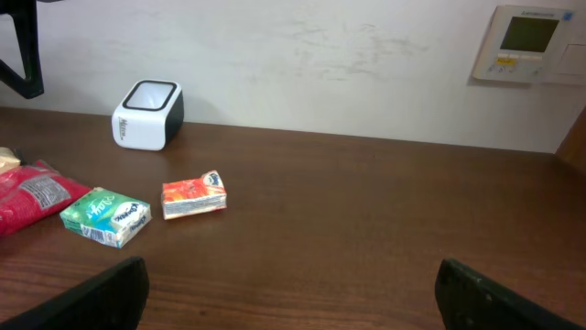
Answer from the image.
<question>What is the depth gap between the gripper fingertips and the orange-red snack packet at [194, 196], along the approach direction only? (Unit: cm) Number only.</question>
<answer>23.5</answer>
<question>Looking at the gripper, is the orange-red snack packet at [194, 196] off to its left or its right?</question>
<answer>left</answer>
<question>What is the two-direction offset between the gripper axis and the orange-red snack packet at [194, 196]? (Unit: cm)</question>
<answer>11.6 to the left, 11.2 down</answer>
